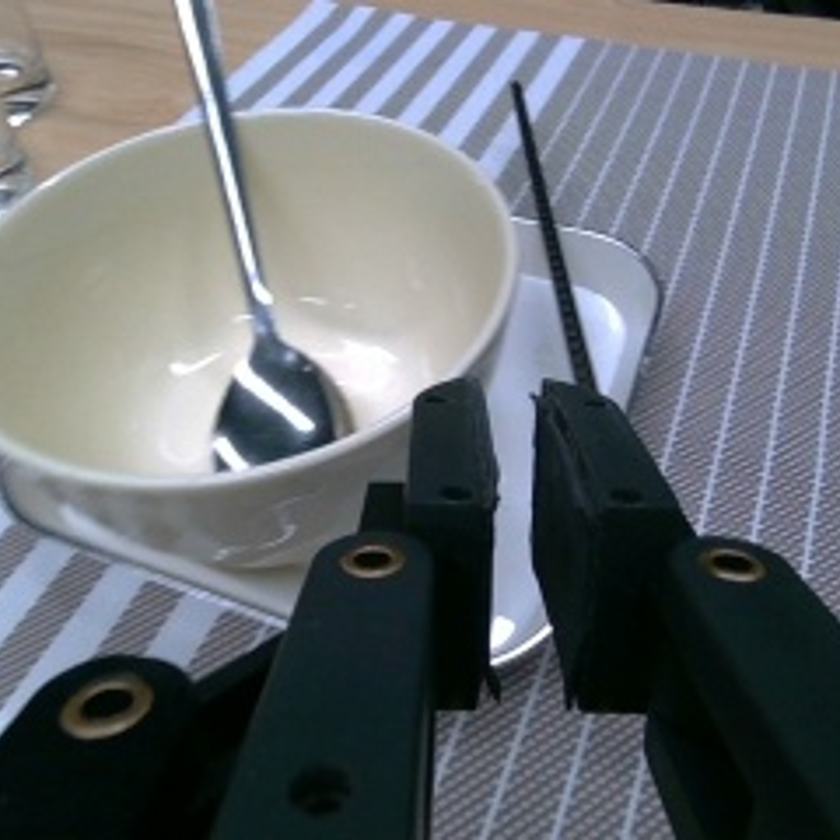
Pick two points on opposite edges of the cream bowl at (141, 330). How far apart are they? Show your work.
Real span ≈ 13.1 cm
Edge pixels: (47, 527), (391, 122)
Span in the image = √((391 - 47)² + (527 - 122)²) = 531 px
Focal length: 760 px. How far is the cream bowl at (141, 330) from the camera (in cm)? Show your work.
Distance from the camera = focal length · real span / span in the image = 760 · 13.1 / 531 = 18.7 cm
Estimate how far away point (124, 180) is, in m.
0.19
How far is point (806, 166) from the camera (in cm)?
28.9
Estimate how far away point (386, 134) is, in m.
0.19
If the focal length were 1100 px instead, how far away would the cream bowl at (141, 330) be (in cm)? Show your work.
Distance from the camera = focal length · real span / span in the image = 1100 · 13.1 / 531 = 27.1 cm
